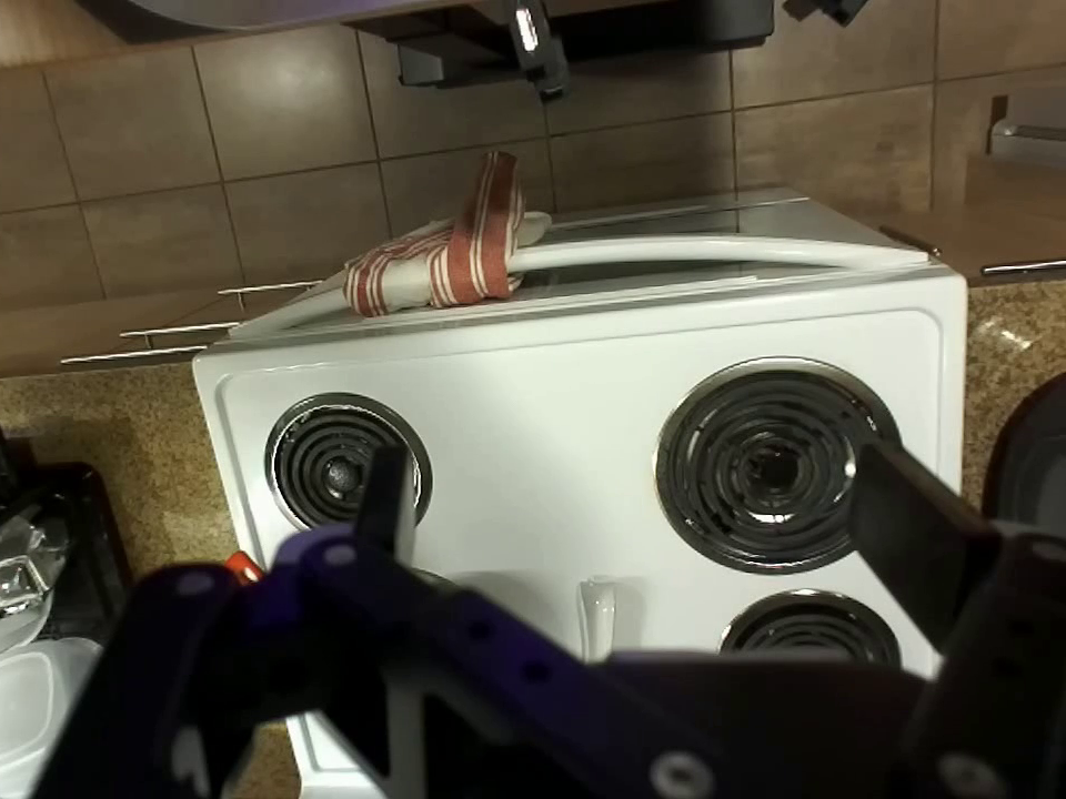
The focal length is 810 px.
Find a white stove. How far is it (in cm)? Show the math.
Location: (632, 412)
Edges: (203, 399), (960, 437)
Span in pixels = √((960 − 203)² + (437 − 399)²) = 758 px
Real span ≈ 74.6 cm
Depth = focal length × real span / span in pixels = 810 × 74.6 / 758 = 79.7 cm
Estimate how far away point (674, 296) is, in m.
0.786
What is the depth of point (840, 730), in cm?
8.5
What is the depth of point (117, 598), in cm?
96.4
